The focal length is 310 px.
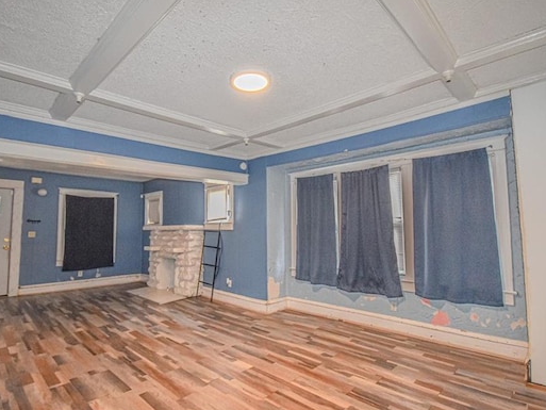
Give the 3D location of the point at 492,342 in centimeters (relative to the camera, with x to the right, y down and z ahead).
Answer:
(220, 138, 318)

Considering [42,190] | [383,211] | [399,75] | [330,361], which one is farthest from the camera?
[42,190]

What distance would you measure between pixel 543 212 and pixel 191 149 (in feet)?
12.6

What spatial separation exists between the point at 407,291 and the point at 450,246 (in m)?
0.76

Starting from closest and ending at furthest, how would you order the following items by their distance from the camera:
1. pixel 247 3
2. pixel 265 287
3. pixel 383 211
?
pixel 247 3
pixel 383 211
pixel 265 287

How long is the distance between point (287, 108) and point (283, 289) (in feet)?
9.81

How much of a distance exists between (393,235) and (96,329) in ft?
13.0

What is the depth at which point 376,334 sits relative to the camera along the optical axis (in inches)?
146

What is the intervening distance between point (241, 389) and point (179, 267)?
3958 millimetres

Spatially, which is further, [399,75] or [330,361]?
[330,361]

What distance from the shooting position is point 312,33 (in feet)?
6.17

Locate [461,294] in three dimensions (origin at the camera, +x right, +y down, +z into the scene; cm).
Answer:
(199, 95, 333)

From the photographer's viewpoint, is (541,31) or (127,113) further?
(127,113)

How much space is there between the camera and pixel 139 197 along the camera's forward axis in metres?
7.66

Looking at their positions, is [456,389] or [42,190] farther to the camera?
[42,190]

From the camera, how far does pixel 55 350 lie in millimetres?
3116

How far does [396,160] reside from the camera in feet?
13.0

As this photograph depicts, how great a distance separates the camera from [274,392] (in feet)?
7.87

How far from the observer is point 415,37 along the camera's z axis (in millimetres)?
1937

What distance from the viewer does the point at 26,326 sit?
3.88 meters

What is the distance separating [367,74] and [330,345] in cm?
273

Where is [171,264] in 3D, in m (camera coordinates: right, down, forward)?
(-2.26, 1.32, 6.68)

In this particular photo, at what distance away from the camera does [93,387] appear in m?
2.42
